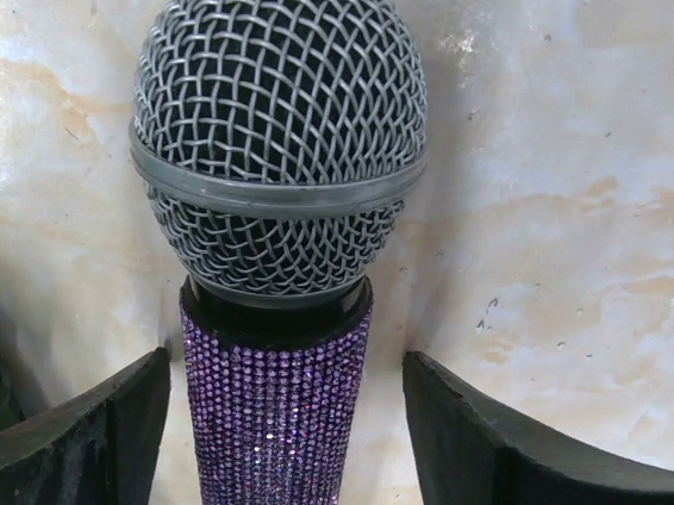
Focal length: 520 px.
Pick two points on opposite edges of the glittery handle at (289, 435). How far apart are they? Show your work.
Physical size ≈ 3.5 cm
Edge pixels: (196, 439), (348, 434)
Size in pixels = √((348 - 196)² + (439 - 434)²) = 152 px
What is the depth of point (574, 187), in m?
0.12
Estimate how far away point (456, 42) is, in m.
0.10
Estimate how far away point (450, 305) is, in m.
0.14
